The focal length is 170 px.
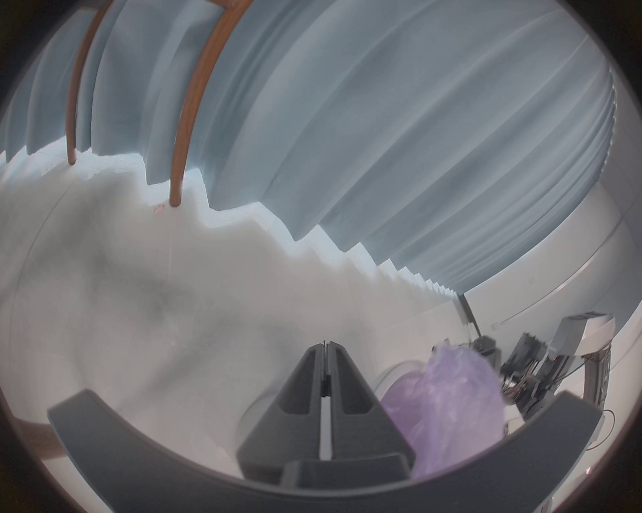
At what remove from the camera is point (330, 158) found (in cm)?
30.3

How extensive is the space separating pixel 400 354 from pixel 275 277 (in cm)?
49.6

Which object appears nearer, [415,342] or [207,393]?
[207,393]

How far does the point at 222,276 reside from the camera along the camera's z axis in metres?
0.310

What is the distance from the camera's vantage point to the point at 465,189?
0.413 meters

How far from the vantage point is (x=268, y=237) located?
1.449 feet

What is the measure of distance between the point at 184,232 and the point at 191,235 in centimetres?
1.6

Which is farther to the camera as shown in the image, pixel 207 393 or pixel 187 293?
pixel 187 293

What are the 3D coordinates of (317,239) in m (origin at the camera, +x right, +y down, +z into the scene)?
(-0.011, -0.055, 0.547)

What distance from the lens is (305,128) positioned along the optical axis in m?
0.290

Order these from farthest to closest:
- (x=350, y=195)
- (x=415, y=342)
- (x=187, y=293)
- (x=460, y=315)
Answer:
(x=460, y=315)
(x=415, y=342)
(x=350, y=195)
(x=187, y=293)

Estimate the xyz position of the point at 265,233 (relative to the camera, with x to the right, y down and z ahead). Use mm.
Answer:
(-144, -62, 442)

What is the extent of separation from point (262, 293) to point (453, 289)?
1831mm

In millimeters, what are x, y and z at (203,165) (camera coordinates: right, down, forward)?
(-282, -222, 339)

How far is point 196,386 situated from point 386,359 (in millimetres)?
495

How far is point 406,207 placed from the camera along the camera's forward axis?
1.660 ft

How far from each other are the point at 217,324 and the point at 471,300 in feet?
7.869

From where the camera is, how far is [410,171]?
36.0 cm

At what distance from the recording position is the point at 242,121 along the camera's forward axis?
0.221 metres

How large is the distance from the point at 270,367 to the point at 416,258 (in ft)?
2.316

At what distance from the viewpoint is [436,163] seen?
327mm

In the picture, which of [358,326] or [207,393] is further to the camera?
[358,326]

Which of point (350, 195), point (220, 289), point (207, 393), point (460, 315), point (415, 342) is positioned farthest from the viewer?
point (460, 315)
